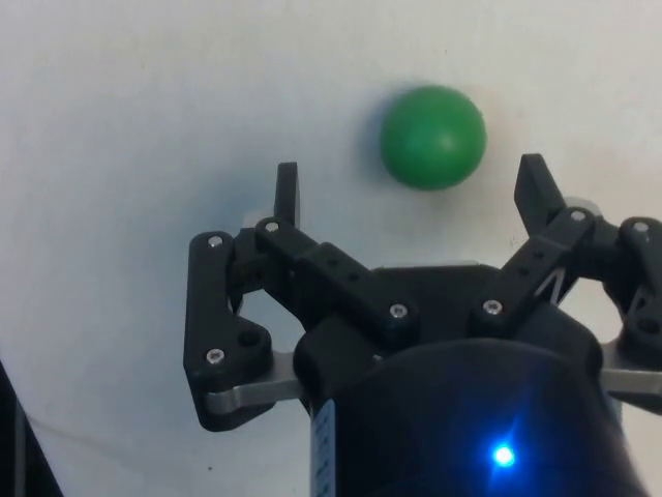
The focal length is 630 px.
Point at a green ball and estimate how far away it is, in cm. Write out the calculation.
Location: (432, 137)
Endpoints: (380, 137), (485, 137)
Apparent size = 485 - 380 = 105 px
True size ~ 4.3 cm
Depth = focal length * true size / apparent size = 630 * 4.3 / 105 = 25.8 cm
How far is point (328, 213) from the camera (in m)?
0.320
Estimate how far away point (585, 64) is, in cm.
26.7
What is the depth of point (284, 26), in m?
0.263
